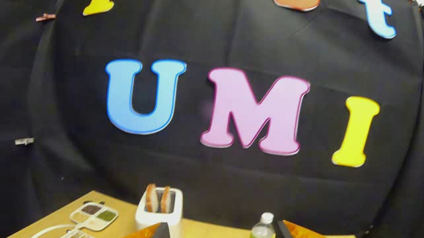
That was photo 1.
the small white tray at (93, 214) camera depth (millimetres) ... 604
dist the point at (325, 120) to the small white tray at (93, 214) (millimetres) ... 916
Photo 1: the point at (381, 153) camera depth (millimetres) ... 685
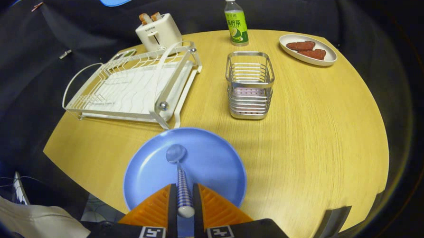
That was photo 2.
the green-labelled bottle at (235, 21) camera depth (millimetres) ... 386
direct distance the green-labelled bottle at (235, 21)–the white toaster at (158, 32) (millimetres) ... 251
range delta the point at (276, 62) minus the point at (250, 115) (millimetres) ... 111
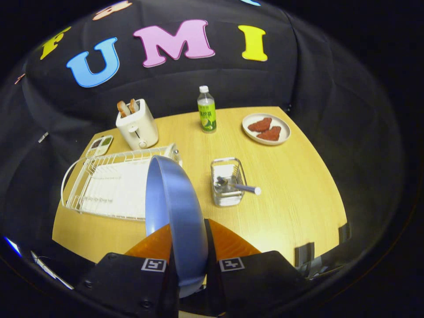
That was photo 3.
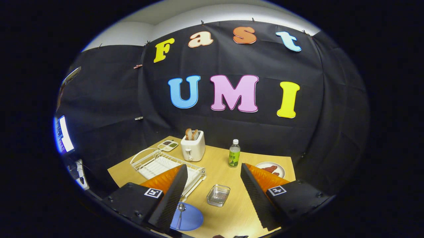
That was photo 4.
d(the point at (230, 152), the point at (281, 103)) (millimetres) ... 541
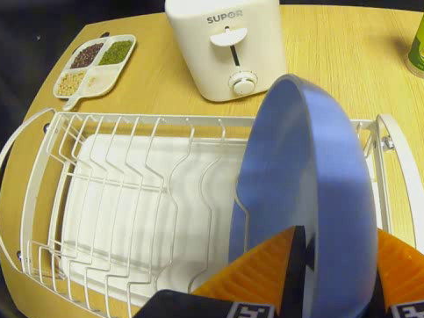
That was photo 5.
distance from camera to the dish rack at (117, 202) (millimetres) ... 337
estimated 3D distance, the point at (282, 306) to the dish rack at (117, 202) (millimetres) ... 290
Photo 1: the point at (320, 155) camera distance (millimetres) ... 714
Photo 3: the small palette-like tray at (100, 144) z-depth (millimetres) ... 570
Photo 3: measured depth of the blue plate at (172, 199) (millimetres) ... 93
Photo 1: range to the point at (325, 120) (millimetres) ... 706
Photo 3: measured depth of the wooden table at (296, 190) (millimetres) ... 376
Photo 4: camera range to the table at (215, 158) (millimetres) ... 700
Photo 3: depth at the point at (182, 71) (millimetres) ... 575
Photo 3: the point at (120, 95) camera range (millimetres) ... 583
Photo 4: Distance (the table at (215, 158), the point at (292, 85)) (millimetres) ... 831
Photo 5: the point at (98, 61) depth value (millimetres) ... 466
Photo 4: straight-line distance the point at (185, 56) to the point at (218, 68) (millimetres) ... 351
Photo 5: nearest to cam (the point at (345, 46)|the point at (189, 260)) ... point at (189, 260)
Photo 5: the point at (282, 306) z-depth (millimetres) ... 81
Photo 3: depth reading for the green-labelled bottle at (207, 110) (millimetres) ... 487
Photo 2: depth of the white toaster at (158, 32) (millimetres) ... 415
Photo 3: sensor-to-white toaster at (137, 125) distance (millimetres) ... 450
